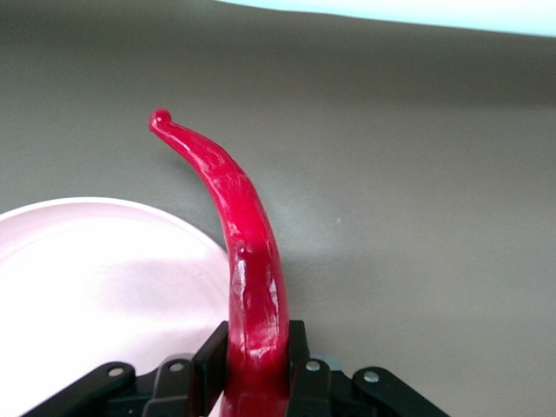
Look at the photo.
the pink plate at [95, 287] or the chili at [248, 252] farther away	The pink plate.
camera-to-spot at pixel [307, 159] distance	224 millimetres.
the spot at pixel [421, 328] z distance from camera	220 millimetres.
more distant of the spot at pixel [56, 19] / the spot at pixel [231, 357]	The spot at pixel [56, 19].
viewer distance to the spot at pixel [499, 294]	230 millimetres.
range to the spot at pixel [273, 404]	126 millimetres.
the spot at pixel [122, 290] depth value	193 millimetres.
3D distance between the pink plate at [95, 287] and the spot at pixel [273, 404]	125 millimetres.
